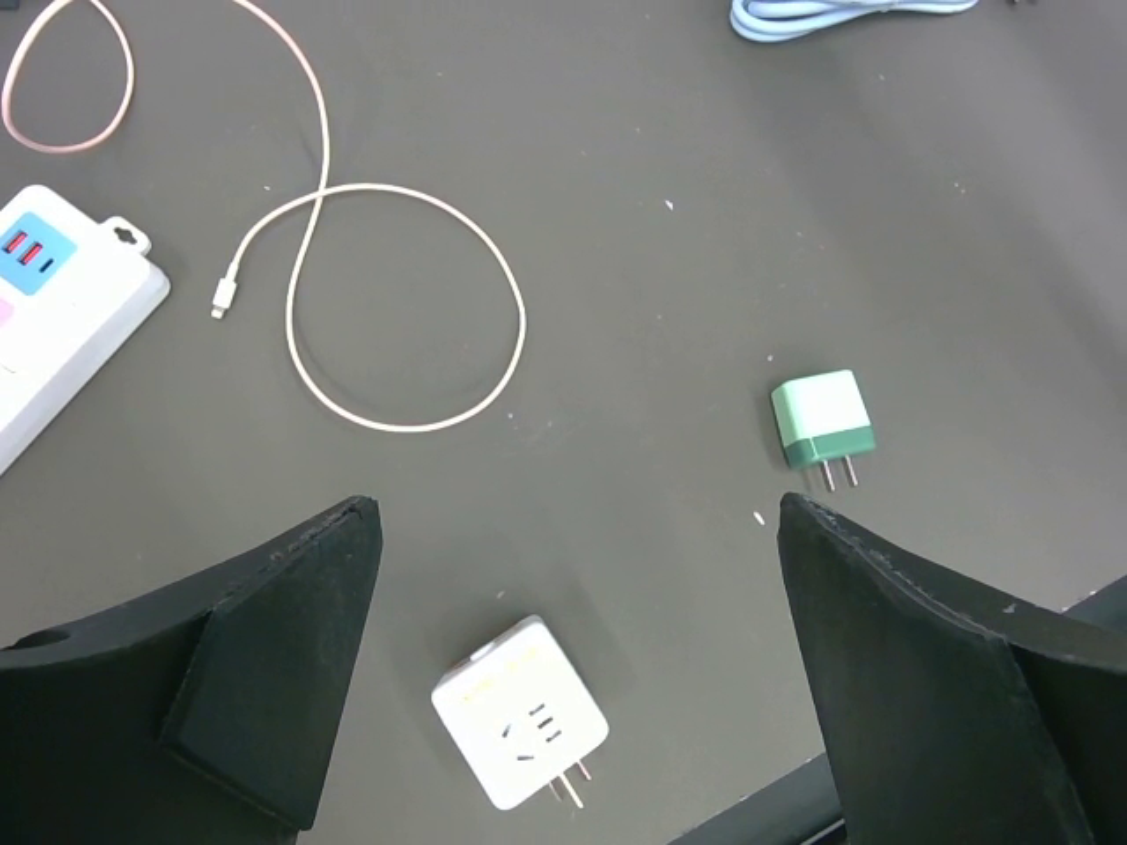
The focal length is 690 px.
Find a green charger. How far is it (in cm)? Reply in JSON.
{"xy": [819, 409], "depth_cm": 35.5}
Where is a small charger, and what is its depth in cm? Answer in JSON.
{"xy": [515, 705], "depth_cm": 28.6}
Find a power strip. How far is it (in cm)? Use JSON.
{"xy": [80, 286], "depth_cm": 33.6}
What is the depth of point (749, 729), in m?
0.347
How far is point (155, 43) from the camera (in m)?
0.398
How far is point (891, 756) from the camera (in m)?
0.094
